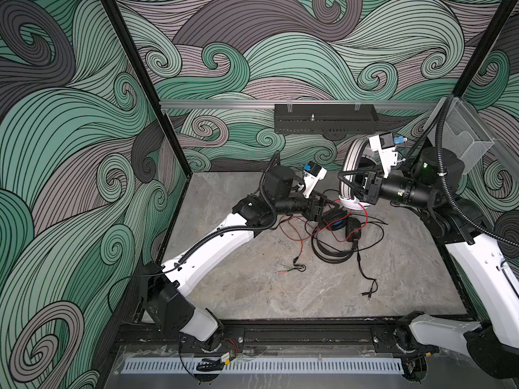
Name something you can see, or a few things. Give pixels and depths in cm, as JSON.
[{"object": "black base rail", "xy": [340, 333], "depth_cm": 76.6}]
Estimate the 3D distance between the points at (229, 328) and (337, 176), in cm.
61.2
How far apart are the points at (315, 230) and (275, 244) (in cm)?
17.4
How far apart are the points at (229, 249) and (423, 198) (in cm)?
40.5
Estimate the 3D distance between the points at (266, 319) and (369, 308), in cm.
36.2
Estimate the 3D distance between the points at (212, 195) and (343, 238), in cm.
65.2
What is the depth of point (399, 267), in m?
0.912
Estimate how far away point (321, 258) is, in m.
0.927
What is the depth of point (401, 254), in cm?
95.3
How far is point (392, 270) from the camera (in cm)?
90.7
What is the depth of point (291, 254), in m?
0.947
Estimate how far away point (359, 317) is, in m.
0.812
